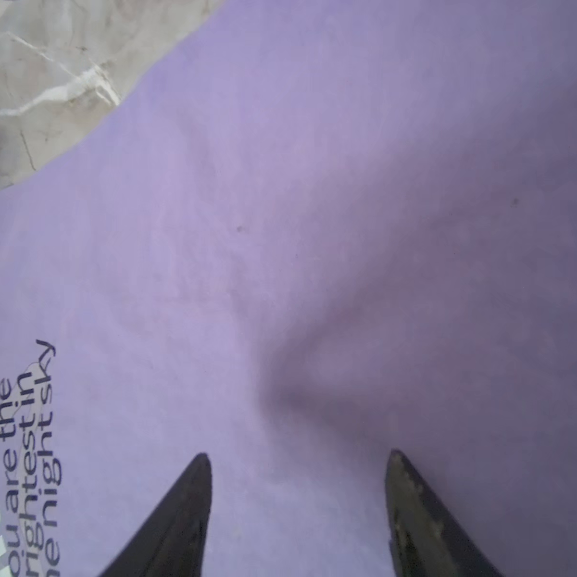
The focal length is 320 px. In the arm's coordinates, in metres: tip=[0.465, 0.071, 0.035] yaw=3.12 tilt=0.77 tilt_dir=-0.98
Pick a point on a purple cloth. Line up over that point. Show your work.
Purple cloth: pixel (407, 225)
Where the gripper would land: (317, 453)
Offset right in the picture ≈ 0.033 m
Offset up in the picture ≈ 0.069 m
Picture right, in the arm's axes = (cos(yaw), sin(yaw)) = (cos(3.12), sin(3.12)) = (-1.000, 0.022)
Picture up, in the arm's axes = (-sin(yaw), cos(yaw)) = (-0.022, -1.000)
Move = offset right · picture right + offset up · picture up = 0.033 · (-1.000, 0.022) + 0.069 · (-0.022, -1.000) = (-0.035, -0.068) m
Goal = tip + move = (0.465, 0.071) + (-0.035, -0.068) = (0.430, 0.003) m
Distance to move = √((-0.035)² + (-0.068)²) = 0.076 m
Lined up to begin with (within 0.02 m)? 0.076 ≥ 0.02, so no
